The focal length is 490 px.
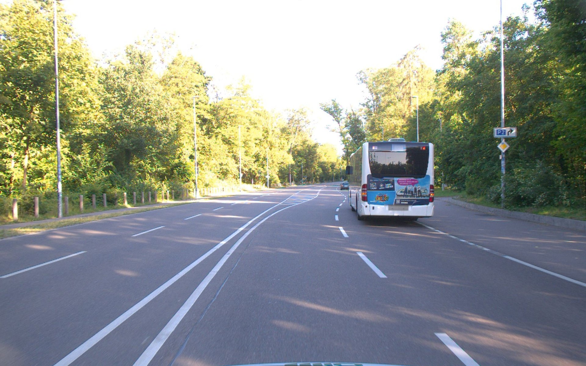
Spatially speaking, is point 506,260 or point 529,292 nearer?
point 529,292

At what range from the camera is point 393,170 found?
53.8 ft

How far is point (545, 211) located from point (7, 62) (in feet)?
81.8

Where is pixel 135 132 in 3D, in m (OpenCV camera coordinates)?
(-12.93, -3.63, 39.34)

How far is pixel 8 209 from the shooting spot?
2255 cm

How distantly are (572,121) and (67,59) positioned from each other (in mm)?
22962

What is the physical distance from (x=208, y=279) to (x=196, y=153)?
147ft

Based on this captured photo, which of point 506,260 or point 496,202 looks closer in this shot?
point 506,260

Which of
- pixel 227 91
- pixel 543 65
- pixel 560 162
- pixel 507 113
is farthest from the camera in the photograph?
pixel 227 91

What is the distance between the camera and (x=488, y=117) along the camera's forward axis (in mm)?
28637

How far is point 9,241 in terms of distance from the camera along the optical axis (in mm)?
12739

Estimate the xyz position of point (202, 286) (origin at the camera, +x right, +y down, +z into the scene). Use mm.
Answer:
(-1417, 1509, 7329)

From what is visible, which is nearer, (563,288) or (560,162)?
(563,288)

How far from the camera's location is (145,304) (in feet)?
20.5

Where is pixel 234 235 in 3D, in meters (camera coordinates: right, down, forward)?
(-1.83, 1.54, 14.26)

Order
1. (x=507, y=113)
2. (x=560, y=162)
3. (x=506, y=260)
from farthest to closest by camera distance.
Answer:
(x=507, y=113)
(x=560, y=162)
(x=506, y=260)

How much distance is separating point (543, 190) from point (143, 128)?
28.0 m

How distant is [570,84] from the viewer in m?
17.1

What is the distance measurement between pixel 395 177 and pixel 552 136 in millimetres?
13258

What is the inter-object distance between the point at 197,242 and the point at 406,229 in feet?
24.1

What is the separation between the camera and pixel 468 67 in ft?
94.3

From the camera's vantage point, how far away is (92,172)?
3576 cm

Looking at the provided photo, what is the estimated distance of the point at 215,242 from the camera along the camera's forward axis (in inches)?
497
